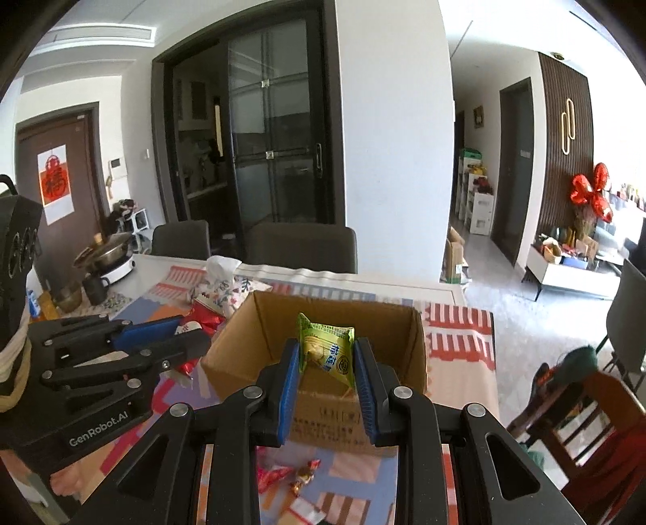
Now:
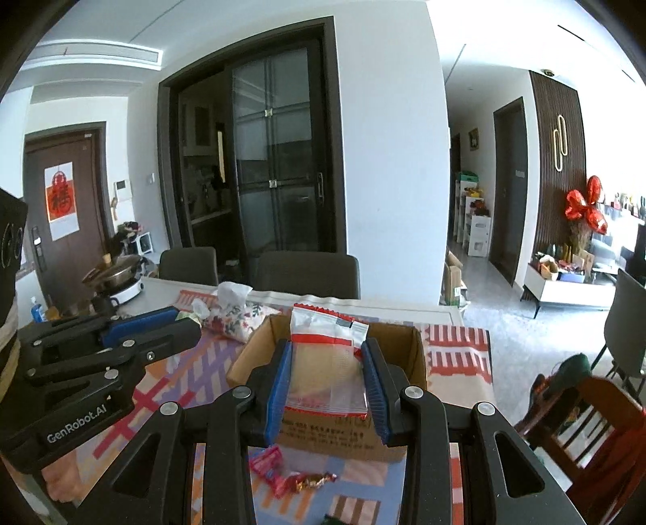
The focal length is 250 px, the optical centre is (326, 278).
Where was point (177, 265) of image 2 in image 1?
[169, 240]
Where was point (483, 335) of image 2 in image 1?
[486, 318]
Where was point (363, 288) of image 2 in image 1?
[360, 261]
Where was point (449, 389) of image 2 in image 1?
[450, 375]
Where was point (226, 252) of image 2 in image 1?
[222, 225]
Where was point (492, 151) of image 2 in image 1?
[497, 130]
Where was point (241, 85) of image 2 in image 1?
[237, 58]
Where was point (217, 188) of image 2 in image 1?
[214, 161]
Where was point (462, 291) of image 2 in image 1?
[464, 268]
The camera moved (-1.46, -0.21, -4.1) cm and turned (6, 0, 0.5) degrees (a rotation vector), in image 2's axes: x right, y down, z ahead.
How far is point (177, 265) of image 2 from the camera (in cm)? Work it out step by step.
Match in image 1: (169, 240)
Lens distortion: too large to triangulate
Depth ≈ 100.9 cm
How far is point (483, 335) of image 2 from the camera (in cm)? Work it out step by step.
Match in image 1: (486, 318)
Lens distortion: too large to triangulate
Depth ≈ 50.8 cm
